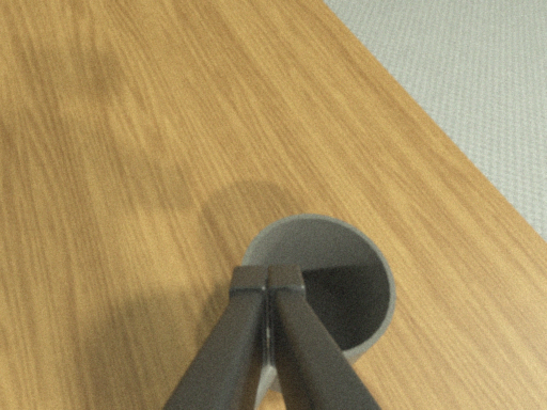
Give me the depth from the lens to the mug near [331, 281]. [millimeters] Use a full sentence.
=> Seen from the camera, the mug near [331, 281] lies at a depth of 275 millimeters.
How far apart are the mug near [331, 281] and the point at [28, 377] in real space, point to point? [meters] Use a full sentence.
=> In the real scene, the mug near [331, 281] and the point at [28, 377] are separated by 0.19 meters, point to point.
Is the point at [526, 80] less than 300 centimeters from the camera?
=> yes
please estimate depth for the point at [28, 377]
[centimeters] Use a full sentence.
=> Relative to the camera, the point at [28, 377] sits at a depth of 24 centimeters.
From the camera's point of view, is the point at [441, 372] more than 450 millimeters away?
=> no
